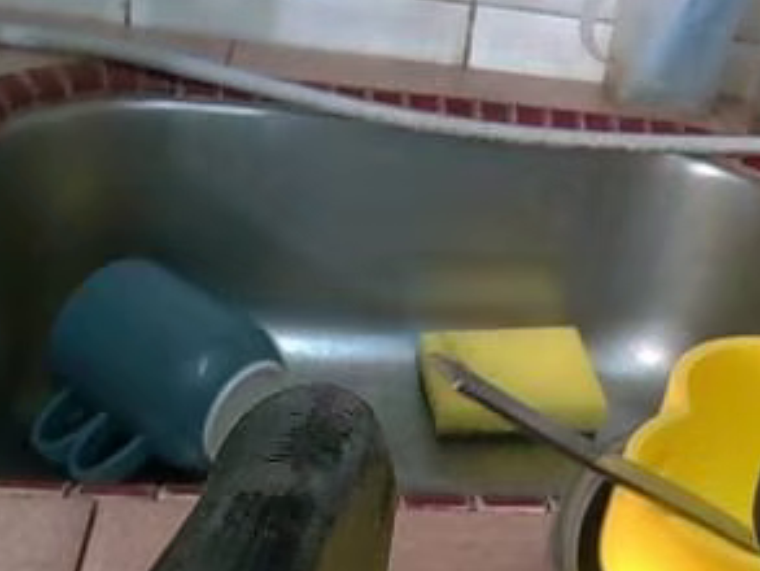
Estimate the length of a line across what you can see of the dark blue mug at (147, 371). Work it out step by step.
True size ~ 10.4 cm
Edge pixels: (65, 468), (211, 296)
Size in the image = sqrt((211 - 65)**2 + (468 - 296)**2) = 226 px
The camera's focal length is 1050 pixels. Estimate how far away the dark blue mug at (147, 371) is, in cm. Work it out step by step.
Distance from the camera = focal length * true size / size in the image = 1050 * 10.4 / 226 = 48.3 cm
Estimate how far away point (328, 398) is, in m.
0.103
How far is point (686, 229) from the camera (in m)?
0.590
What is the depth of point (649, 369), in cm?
62.3
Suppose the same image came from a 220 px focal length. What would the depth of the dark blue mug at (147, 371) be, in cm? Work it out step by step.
Distance from the camera = focal length * true size / size in the image = 220 * 10.4 / 226 = 10.1 cm
